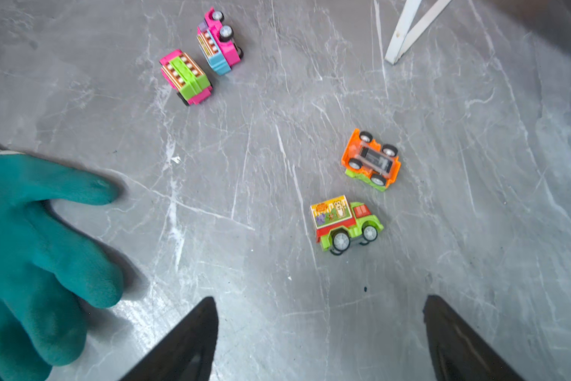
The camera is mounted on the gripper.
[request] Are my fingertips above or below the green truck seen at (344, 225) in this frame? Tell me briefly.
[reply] In the frame, the fingertips are below the green truck seen at (344, 225).
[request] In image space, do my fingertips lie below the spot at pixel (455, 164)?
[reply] Yes.
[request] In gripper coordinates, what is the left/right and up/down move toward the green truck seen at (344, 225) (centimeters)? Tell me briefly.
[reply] Move the gripper 1.9 cm right and 3.5 cm down.
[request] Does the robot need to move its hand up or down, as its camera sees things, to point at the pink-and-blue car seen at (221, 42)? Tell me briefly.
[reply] Up, as the camera sees it.
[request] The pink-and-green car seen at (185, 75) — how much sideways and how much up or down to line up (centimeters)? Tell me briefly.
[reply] Move 11.1 cm left and 5.3 cm up.
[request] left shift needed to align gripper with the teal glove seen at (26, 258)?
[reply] Yes
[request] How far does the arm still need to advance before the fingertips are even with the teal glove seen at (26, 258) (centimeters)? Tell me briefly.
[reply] 7.3 cm ahead.
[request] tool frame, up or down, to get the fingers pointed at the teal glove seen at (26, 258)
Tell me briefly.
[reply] It's down.
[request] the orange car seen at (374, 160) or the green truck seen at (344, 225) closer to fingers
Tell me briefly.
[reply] It's the green truck.
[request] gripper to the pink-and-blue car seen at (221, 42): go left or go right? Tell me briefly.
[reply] Left.
